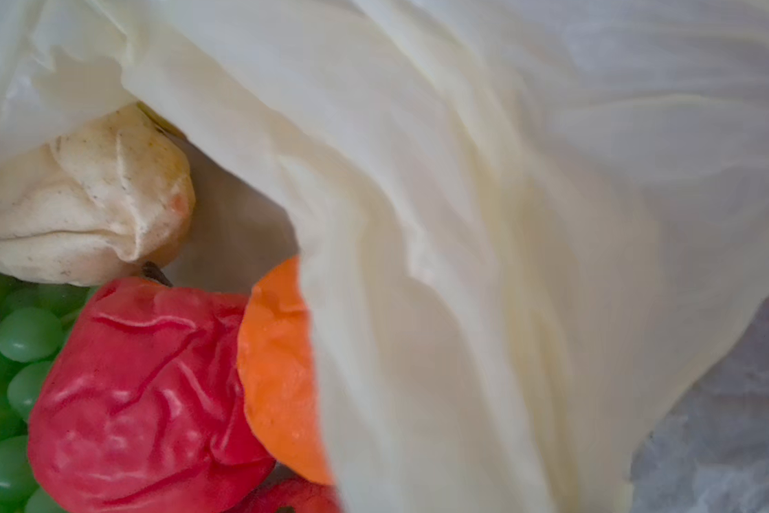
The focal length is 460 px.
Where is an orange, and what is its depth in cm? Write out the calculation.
Location: (275, 362)
Edge pixels: (240, 381), (314, 370)
Span in pixels = √((314 - 240)² + (381 - 370)²) = 75 px
Actual span ≈ 2.0 cm
Distance from the camera = focal length × actual span / span in pixels = 460 × 2.0 / 75 = 12.3 cm
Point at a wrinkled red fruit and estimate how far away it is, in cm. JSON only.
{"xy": [143, 448], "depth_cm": 12.0}
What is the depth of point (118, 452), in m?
0.12
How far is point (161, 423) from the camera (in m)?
0.12
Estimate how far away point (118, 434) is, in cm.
11.9
